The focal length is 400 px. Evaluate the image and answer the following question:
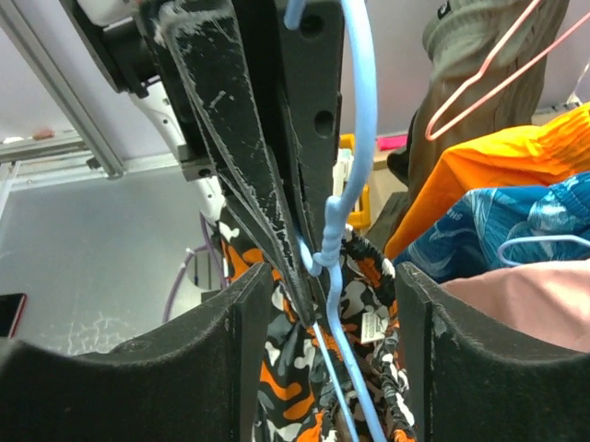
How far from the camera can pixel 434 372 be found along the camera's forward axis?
0.266 ft

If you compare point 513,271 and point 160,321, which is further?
point 160,321

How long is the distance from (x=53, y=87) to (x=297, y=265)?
0.706m

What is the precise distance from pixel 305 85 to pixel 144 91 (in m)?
0.400

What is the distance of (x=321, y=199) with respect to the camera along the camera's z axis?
153 millimetres

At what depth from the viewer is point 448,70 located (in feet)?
1.216

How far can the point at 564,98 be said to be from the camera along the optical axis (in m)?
0.889

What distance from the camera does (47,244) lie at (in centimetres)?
77.6

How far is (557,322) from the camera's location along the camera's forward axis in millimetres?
240

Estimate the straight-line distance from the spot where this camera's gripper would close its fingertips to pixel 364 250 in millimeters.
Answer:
116

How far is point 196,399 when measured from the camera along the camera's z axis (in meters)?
0.067

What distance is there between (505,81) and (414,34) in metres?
0.372

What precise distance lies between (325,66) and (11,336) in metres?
0.739

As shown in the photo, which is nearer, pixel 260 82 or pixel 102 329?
pixel 260 82

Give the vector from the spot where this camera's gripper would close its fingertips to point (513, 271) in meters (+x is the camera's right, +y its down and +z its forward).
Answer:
(0.124, 0.014, 0.092)

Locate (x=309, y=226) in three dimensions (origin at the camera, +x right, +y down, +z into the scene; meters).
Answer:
(0.006, 0.002, 0.155)

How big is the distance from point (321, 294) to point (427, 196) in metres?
0.265

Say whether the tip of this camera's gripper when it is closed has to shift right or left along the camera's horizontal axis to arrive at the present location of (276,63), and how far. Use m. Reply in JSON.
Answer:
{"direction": "left", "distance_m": 0.020}

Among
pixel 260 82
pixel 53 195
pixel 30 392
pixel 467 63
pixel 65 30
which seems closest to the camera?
pixel 30 392

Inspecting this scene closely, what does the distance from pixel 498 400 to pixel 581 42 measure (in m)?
1.013

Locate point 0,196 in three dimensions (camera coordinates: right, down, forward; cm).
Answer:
(-58.4, -4.8, 85.9)

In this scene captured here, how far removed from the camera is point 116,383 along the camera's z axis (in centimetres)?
4.9

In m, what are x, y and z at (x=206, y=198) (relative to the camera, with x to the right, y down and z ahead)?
(-0.115, -0.030, 0.550)

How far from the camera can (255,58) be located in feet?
0.461

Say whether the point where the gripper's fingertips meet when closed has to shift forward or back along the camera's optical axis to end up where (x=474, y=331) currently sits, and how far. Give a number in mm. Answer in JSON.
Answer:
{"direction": "back", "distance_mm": 71}

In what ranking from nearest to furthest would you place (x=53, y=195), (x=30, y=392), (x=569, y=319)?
1. (x=30, y=392)
2. (x=569, y=319)
3. (x=53, y=195)

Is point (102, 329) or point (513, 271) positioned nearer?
point (513, 271)
